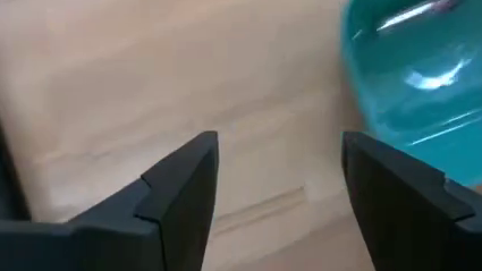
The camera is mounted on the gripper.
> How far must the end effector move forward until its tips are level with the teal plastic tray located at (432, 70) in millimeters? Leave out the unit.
120
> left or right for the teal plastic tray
right
